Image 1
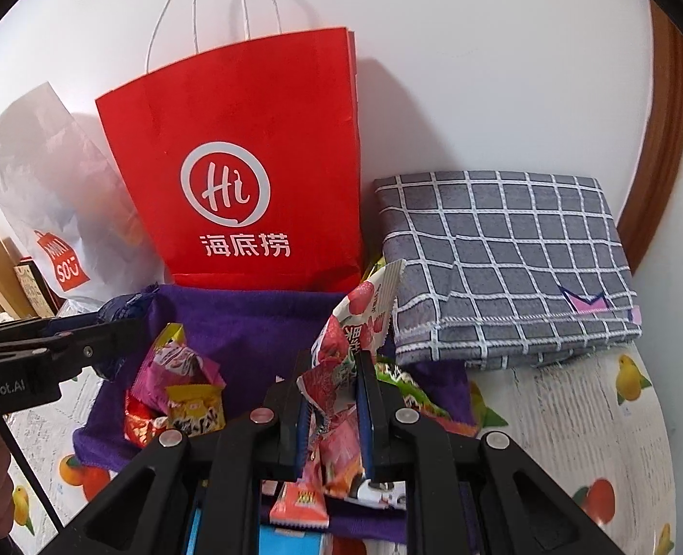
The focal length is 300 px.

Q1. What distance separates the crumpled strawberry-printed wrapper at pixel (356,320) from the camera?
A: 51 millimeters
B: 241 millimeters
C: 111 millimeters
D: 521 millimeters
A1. C

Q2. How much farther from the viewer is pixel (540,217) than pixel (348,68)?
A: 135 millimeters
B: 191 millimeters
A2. A

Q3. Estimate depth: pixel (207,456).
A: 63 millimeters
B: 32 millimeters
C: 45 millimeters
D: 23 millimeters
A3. A

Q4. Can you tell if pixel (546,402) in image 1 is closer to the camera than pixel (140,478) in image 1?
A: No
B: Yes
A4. A

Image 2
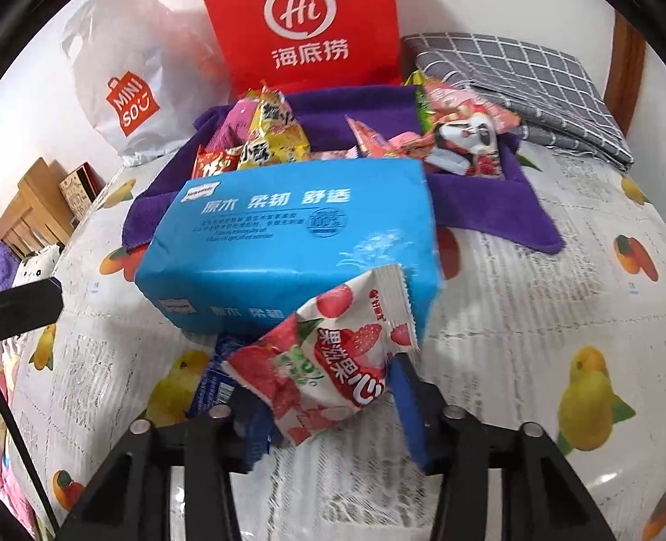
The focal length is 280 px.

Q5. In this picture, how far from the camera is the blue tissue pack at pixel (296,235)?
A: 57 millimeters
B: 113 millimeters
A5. B

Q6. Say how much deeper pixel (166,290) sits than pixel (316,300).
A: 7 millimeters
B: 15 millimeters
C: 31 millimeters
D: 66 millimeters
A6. C

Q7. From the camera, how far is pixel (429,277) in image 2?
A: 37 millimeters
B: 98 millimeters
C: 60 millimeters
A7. B

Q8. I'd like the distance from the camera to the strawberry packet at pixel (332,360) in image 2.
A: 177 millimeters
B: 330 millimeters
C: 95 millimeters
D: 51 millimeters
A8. C

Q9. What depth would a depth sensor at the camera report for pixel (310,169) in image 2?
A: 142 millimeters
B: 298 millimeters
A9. A

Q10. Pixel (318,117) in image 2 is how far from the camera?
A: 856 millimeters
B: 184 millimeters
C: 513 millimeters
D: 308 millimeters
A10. D

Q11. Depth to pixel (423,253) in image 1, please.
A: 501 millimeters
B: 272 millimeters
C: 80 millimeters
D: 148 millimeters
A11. B

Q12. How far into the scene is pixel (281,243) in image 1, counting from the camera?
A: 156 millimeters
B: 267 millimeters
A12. B

